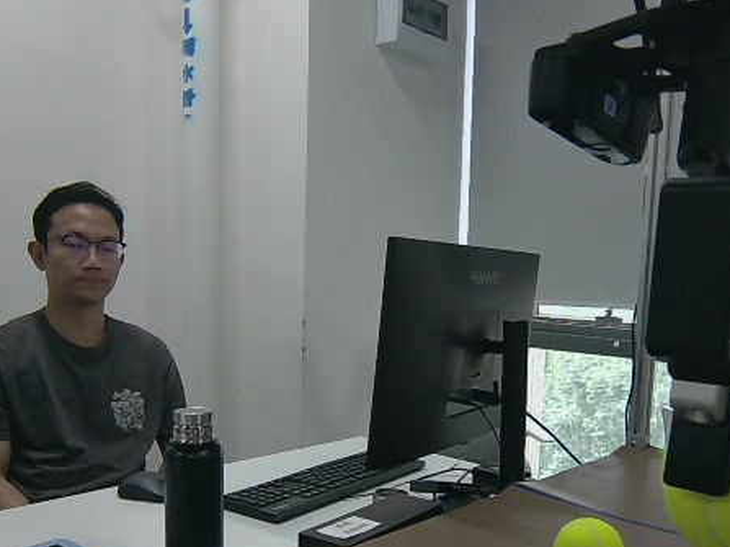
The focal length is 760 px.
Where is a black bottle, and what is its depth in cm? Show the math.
Pixel: (195, 453)
Endpoints: (165, 500), (221, 500)
Size in pixels = 221 - 165 = 56 px
True size: about 6.6 cm
Depth = focal length * true size / size in pixels = 760 * 6.6 / 56 = 89.6 cm
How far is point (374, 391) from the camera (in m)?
1.01
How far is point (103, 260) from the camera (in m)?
1.60
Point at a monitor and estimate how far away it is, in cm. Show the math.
Pixel: (456, 301)
Endpoints: (446, 447), (465, 245)
Size in pixels = sqrt((465 - 446)^2 + (447 - 245)^2) = 203 px
True size: about 31.3 cm
Depth = focal length * true size / size in pixels = 760 * 31.3 / 203 = 117.2 cm
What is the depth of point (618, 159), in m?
0.34
